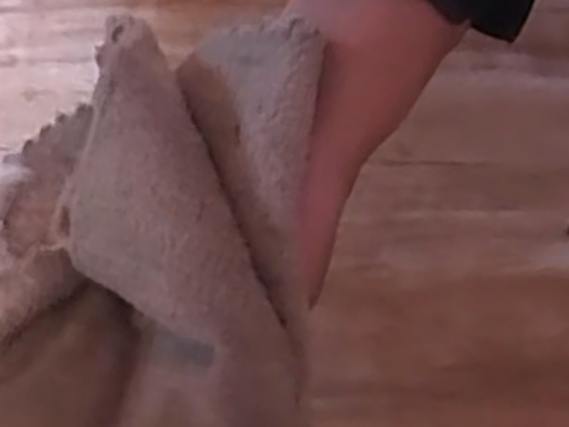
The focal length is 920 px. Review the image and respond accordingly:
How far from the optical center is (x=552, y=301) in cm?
44.5

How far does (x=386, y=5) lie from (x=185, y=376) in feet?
0.482

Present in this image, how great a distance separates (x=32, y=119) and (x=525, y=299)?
0.878 feet

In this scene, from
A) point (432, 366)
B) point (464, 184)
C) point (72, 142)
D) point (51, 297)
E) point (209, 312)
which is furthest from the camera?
point (464, 184)

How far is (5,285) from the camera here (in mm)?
314

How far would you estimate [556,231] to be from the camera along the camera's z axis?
1.499 feet

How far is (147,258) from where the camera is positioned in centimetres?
29.3

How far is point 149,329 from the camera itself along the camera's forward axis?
0.325m

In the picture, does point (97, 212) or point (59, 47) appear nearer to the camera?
point (97, 212)

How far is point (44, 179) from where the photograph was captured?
36.5cm

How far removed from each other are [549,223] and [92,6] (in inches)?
10.79

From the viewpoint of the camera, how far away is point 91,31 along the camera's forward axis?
50.5 centimetres

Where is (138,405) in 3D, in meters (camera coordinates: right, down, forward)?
(-0.050, 0.066, 0.316)

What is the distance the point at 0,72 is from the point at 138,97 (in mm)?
221

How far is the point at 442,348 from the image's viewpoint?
42.7 centimetres

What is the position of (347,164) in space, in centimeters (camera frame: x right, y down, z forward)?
(2.2, -1.7, 32.5)

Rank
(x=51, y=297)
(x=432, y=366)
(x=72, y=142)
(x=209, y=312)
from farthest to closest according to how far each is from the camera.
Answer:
(x=432, y=366), (x=72, y=142), (x=51, y=297), (x=209, y=312)

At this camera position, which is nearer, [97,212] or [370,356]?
[97,212]

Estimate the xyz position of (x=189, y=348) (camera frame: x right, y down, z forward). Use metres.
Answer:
(-0.031, 0.044, 0.299)

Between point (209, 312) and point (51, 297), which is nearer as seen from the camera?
point (209, 312)

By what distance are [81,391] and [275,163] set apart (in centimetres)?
10.5

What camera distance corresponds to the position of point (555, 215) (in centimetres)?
46.0

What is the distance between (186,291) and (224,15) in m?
0.267
